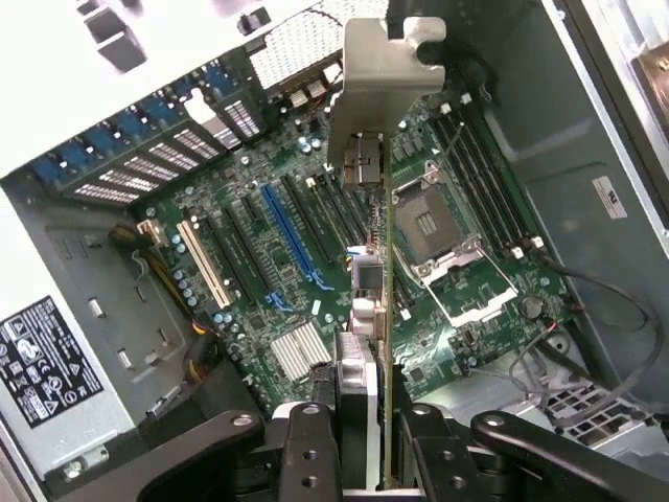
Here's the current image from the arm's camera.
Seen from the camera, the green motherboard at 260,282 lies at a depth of 377 mm.
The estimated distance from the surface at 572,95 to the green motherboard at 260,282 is 278 mm.
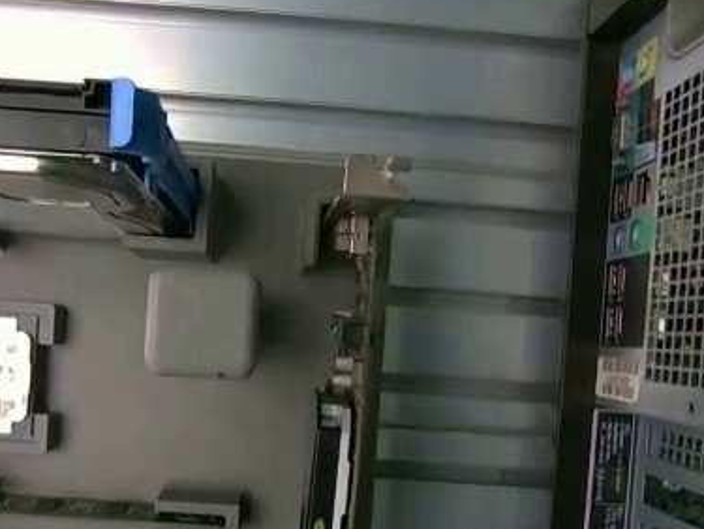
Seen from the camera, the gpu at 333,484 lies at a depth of 249 mm.
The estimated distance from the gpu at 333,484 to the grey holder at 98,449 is 123 mm.
